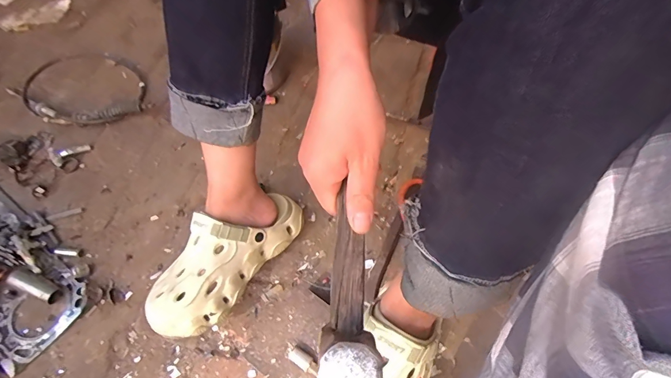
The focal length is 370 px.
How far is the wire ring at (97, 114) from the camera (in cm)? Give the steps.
Opposite edges: (21, 97), (147, 81)
True size: about 25.0 cm
Apparent size = sqrt((147 - 21)^2 + (97 - 81)^2) = 127 px
Distance = focal length * true size / apparent size = 370 * 25.0 / 127 = 72.8 cm
